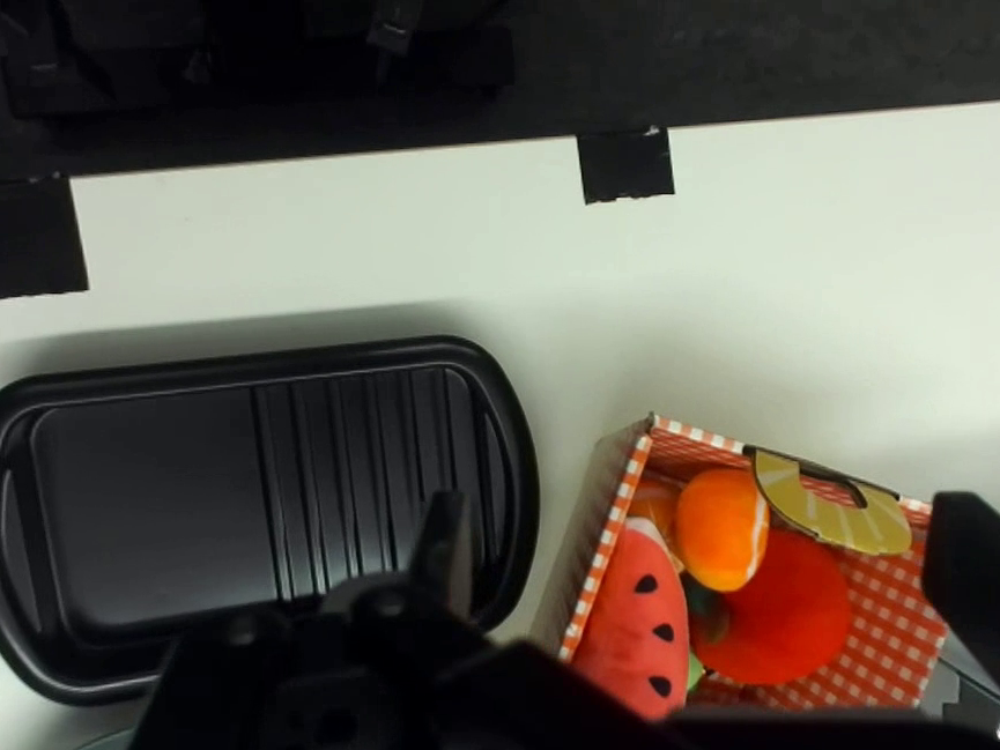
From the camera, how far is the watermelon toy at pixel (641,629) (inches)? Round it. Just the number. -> 14
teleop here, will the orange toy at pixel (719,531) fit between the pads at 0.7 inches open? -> no
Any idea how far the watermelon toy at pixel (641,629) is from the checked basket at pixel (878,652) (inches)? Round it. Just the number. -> 5
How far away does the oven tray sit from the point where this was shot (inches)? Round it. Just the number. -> 16
